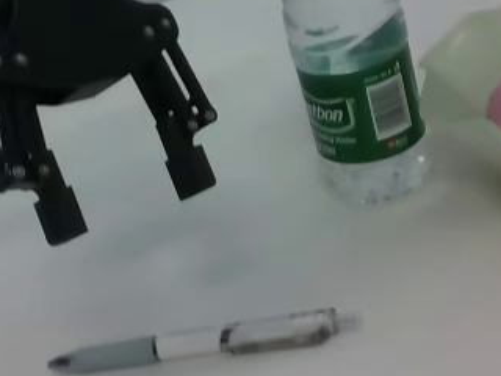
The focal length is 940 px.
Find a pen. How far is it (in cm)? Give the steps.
Position in the image: (209, 342)
Opposite edges: (51, 368), (357, 320)
Size in pixels = √((357 - 51)² + (368 - 320)²) = 310 px
True size ≈ 14.7 cm
Depth = focal length × true size / size in pixels = 940 × 14.7 / 310 = 44.6 cm
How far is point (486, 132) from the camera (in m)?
0.43
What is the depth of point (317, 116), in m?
0.49
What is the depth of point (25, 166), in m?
0.38
